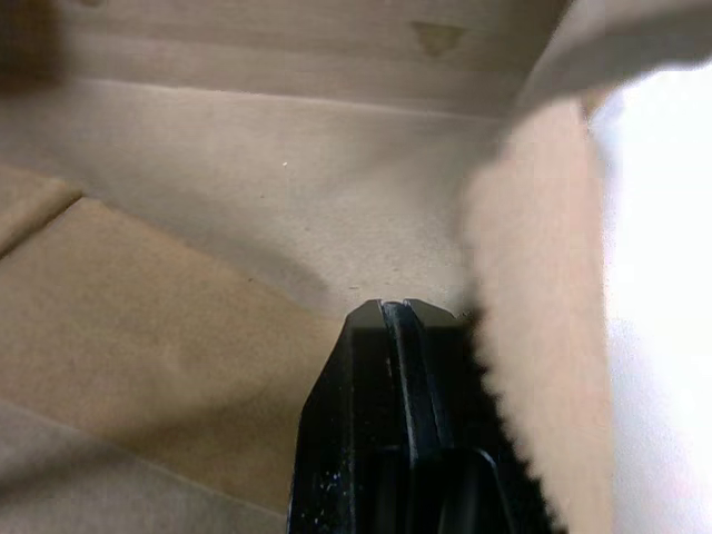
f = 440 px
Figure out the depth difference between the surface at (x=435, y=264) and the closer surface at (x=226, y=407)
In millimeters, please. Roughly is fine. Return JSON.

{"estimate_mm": 28}

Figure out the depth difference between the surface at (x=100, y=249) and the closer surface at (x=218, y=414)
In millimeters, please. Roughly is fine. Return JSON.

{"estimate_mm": 24}

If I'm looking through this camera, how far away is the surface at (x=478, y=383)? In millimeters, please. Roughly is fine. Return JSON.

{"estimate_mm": 65}

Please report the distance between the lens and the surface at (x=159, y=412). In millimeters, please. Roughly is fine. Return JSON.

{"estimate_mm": 85}

